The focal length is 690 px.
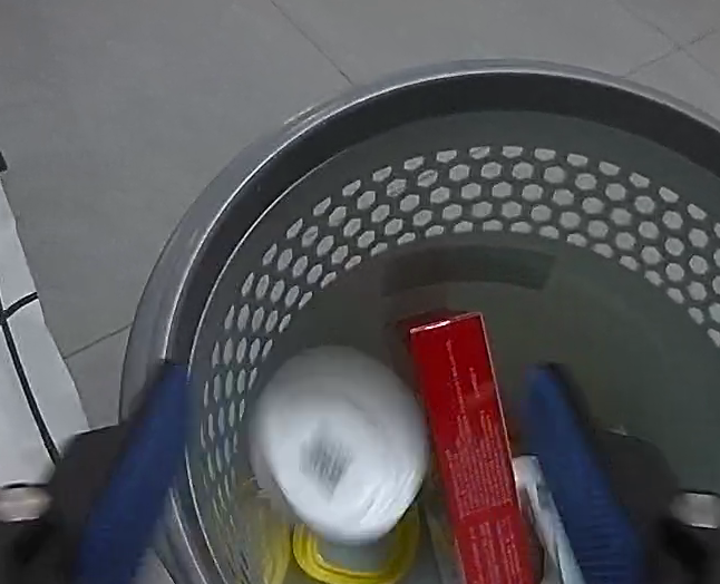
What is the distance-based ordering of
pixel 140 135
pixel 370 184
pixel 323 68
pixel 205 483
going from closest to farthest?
1. pixel 205 483
2. pixel 370 184
3. pixel 140 135
4. pixel 323 68

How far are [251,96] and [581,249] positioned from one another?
3.456 ft

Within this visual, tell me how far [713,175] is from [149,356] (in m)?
0.224

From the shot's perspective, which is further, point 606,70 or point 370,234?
point 606,70

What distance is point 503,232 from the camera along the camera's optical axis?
12.53 inches

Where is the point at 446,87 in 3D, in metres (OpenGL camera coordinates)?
(0.033, 0.076, -0.247)

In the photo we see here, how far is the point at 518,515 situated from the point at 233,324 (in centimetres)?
17.8

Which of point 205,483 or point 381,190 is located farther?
point 381,190

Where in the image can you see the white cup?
[341, 458]

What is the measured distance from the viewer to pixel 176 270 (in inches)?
7.73

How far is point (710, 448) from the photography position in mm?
289

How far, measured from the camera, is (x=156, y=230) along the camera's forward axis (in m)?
1.088

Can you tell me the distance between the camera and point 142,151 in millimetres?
1175

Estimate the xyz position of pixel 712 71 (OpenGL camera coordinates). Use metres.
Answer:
(0.817, 0.483, -1.366)

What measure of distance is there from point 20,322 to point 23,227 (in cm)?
104.5

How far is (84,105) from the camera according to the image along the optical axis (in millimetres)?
1232

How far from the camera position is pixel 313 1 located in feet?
4.684

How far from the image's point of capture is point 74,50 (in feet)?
4.337
